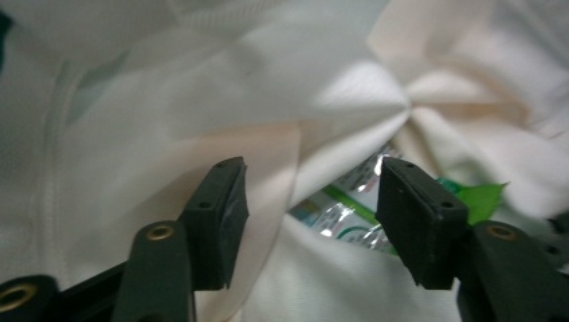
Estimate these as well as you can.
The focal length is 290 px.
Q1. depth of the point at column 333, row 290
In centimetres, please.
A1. 12.5 cm

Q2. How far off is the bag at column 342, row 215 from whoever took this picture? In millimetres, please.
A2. 151 mm

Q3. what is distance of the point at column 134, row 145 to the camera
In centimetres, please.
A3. 12.1 cm

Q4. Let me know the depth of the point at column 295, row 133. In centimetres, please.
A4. 13.5 cm

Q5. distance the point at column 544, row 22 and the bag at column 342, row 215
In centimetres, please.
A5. 15.5 cm

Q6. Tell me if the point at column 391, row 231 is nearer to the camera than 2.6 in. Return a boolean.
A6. false

